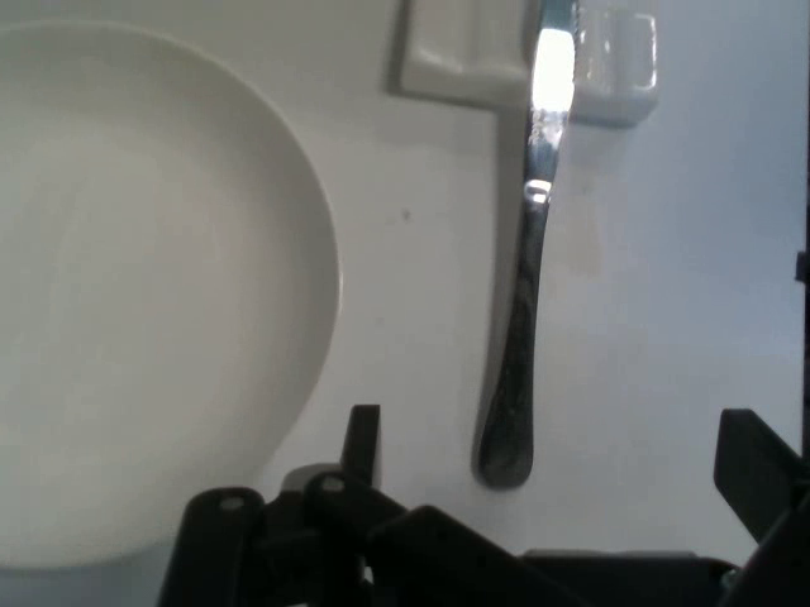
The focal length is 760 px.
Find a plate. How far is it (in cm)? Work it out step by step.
Location: (170, 285)
Edge pixels: (169, 41), (169, 533)
Size in pixels = 533 - 41 = 492 px
Real size ≈ 17.0 cm
Distance from the camera = focal length × real size / size in pixels = 760 × 17.0 / 492 = 26.3 cm
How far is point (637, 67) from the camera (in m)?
0.310
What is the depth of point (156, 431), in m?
0.271
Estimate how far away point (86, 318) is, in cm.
27.7
